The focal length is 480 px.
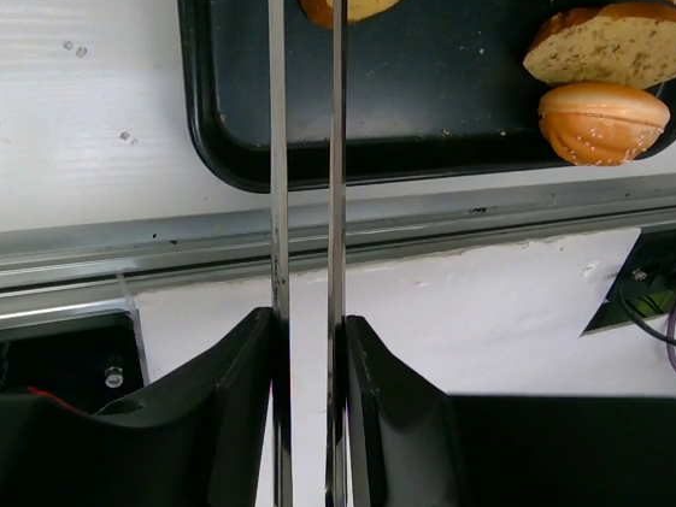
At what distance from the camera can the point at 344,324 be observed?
0.426 feet

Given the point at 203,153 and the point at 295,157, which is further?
the point at 295,157

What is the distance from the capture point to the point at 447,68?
264 millimetres

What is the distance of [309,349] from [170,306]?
107 millimetres

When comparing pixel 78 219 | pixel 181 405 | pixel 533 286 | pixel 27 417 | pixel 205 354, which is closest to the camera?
pixel 27 417

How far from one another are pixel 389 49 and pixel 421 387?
206 millimetres

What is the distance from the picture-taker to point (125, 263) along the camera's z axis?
0.258m

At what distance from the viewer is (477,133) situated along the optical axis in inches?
11.63

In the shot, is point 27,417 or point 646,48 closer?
point 27,417

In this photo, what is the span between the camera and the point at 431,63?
25.9 centimetres

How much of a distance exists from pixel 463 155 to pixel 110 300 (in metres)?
0.219

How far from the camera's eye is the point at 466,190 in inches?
12.67

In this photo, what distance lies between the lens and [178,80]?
0.216m

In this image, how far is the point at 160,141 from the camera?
0.227m

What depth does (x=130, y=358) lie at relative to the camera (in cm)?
28.3

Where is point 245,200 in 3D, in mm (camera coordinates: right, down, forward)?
(-51, -29, 260)

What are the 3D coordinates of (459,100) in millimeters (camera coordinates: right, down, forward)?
(71, -89, 278)

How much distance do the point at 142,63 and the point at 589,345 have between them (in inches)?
19.15

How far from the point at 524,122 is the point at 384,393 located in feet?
0.892

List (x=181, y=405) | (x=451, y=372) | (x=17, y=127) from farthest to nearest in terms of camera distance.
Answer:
1. (x=451, y=372)
2. (x=17, y=127)
3. (x=181, y=405)

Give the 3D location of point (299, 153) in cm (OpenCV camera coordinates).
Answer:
(-2.1, -5.3, 25.3)

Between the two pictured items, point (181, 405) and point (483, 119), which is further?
point (483, 119)

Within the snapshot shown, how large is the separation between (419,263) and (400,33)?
0.148 meters
